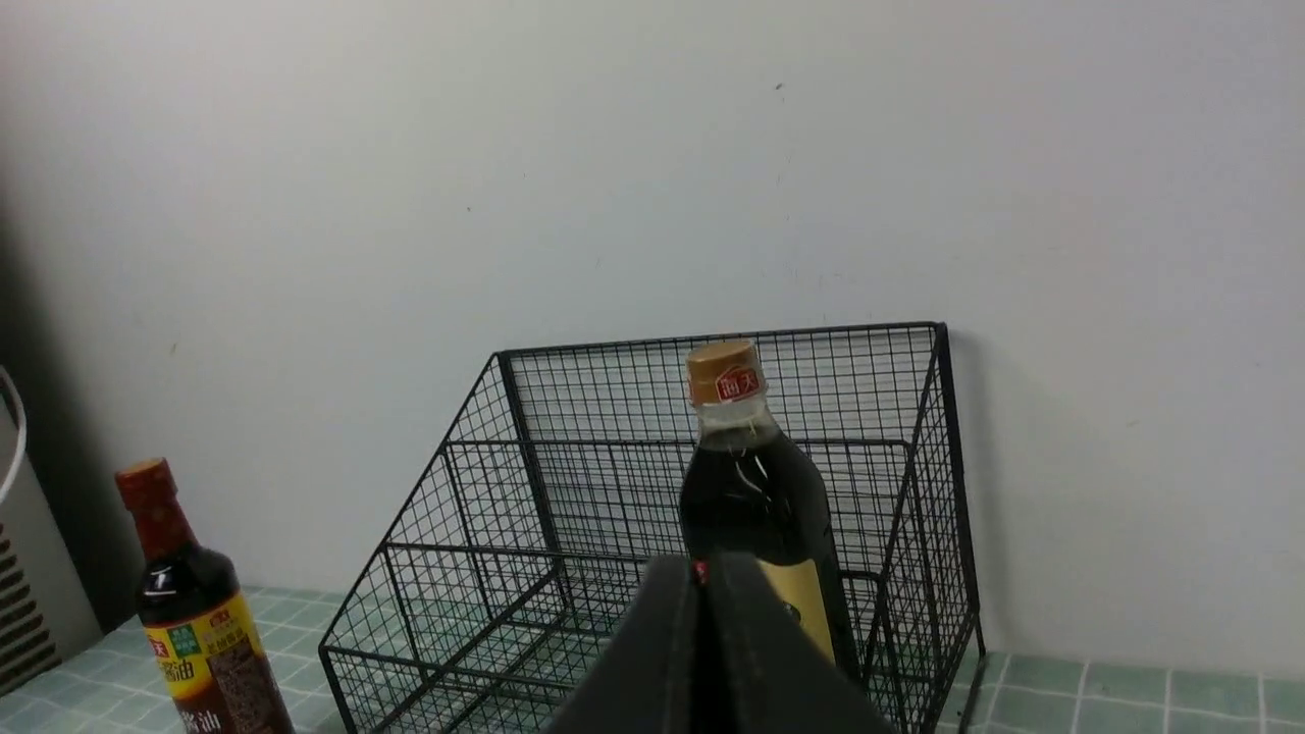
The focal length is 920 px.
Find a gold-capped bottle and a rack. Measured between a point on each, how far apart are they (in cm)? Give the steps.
Gold-capped bottle: pixel (755, 489), depth ≈ 41.0 cm
Rack: pixel (571, 510), depth ≈ 78.7 cm
Difference across the image ≈ 13.7 cm
Depth difference = 78.7 - 41.0 = 37.7 cm
Straight-line distance = sqrt(difference across the image^2 + depth difference^2) = sqrt(13.7^2 + 37.7^2) = 40.1 cm
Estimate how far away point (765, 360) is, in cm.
66.0
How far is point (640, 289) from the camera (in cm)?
68.9
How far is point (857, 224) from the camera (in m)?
0.595
